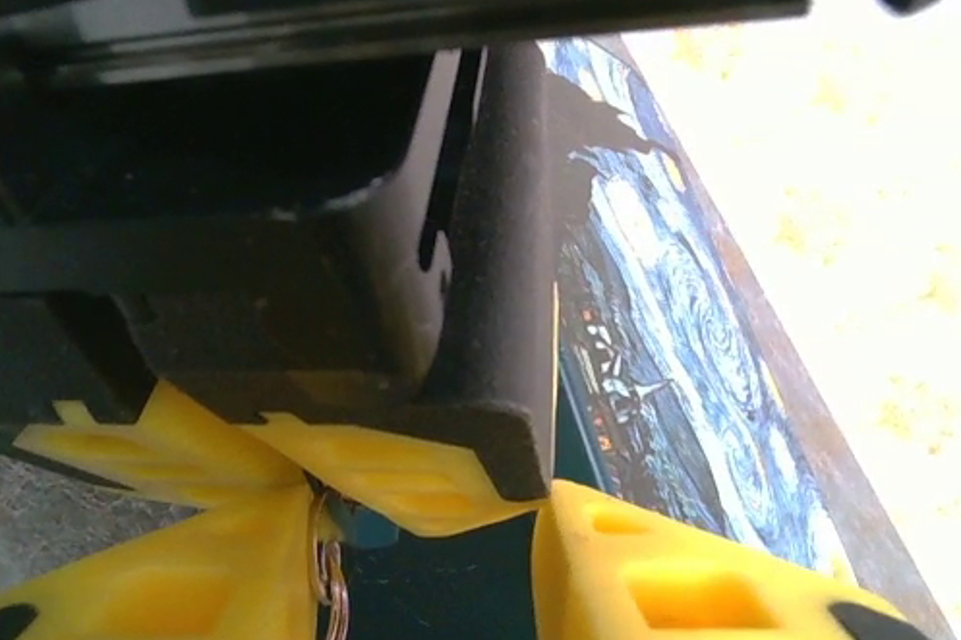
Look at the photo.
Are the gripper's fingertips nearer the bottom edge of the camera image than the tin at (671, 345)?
Yes.
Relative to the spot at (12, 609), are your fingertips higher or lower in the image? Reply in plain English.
In the image, the fingertips appear higher than the spot at (12, 609).
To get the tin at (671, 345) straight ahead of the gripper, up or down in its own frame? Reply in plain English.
It's down in the gripper's frame.
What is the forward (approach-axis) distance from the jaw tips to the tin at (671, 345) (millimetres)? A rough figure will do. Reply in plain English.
It's 83 millimeters.
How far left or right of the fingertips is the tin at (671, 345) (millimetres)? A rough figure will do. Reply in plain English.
My estimate is 58 millimeters right.
